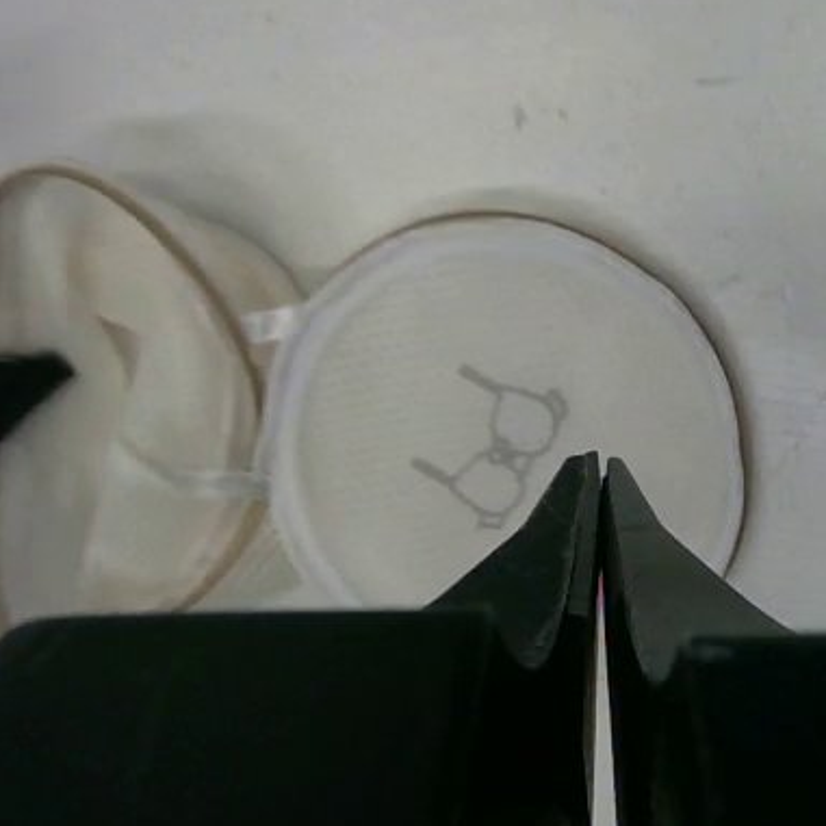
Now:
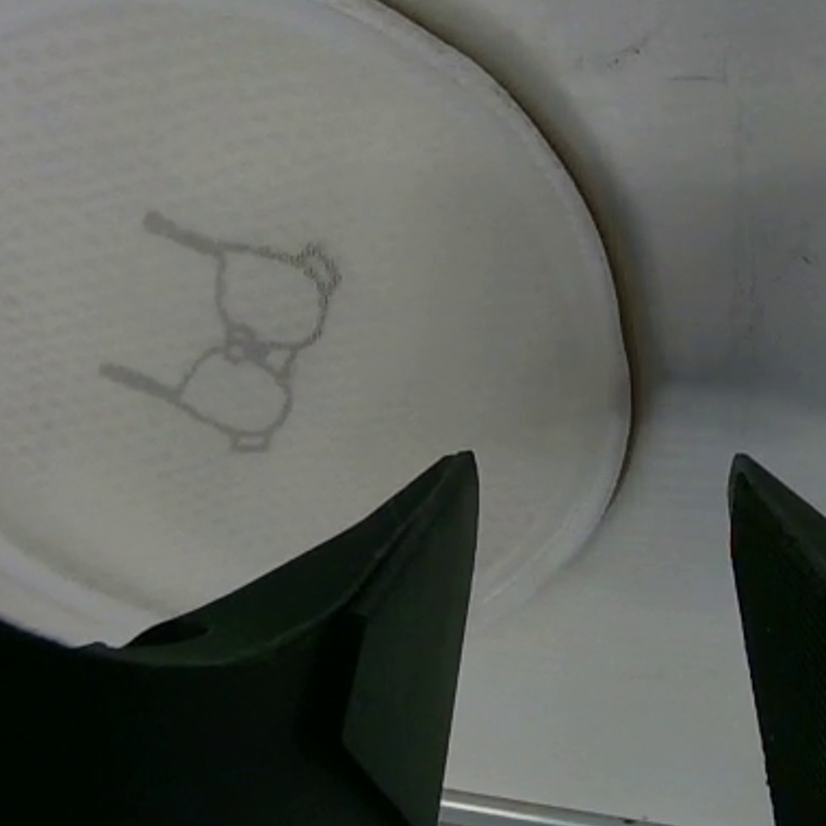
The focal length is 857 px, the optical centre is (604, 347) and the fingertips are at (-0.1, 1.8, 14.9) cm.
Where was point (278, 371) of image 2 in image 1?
[519, 471]
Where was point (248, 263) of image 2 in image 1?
[514, 399]
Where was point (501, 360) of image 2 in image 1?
[664, 467]
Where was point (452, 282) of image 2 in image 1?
[638, 416]
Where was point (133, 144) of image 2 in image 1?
[465, 326]
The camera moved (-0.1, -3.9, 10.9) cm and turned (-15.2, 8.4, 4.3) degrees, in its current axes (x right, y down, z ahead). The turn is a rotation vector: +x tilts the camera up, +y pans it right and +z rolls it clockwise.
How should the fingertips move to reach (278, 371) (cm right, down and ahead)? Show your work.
Match in image 1: (519, 471)
Lens distortion: small
With the camera's turn undone = (519, 471) rotated by (15.2, -8.4, -4.3) degrees = (390, 253)
Disparity in y = 253 − 371 = -118 px
Pixels from centre = 253 − 347 = -94 px
Depth = (focal length × move down − pixels from centre × move ahead) / disparity = (857 × (-3.9) − (-94) × 10.9) / (-118) = (-3342.3 − (-1024.6)) / (-118) = -2317.7 / (-118) = 19.6 cm
Right of the camera = (x − centre x) × depth / focal length = (278 − 604) × 19.6 / 857 = -7.5 cm
Down from the camera = (y − centre y) × depth / focal length = (371 − 347) × 19.6 / 857 = 0.5 cm
Offset = (right, down, depth) − fingertips = (-7.5, 0.5, 19.6) − (-0.1, 1.8, 14.9) = (-7.4, -1.3, 4.7) cm
If I closed now, would that point be between the fingertips? no
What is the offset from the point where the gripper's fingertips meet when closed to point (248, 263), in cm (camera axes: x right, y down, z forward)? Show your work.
Match in image 1: (514, 399)
Lens distortion: small
With the camera's turn undone = (514, 399) rotated by (15.2, -8.4, -4.3) degrees = (376, 179)
Disparity in x = 376 − 248 = 128 px
Pixels from centre = 376 − 604 = -228 px
Depth = (focal length × move right − pixels from centre × move ahead) / disparity = (857 × (-0.1) − (-228) × 10.9) / 128 = (-85.7 − (-2485.2)) / 128 = 2399.5 / 128 = 18.7 cm
Right of the camera = (x − centre x) × depth / focal length = (248 − 604) × 18.7 / 857 = -7.8 cm
Down from the camera = (y − centre y) × depth / focal length = (263 − 347) × 18.7 / 857 = -1.8 cm
Offset = (right, down, depth) − fingertips = (-7.8, -1.8, 18.7) − (-0.1, 1.8, 14.9) = (-7.7, -3.6, 3.8) cm
If I closed now, would that point be between the fingertips? no
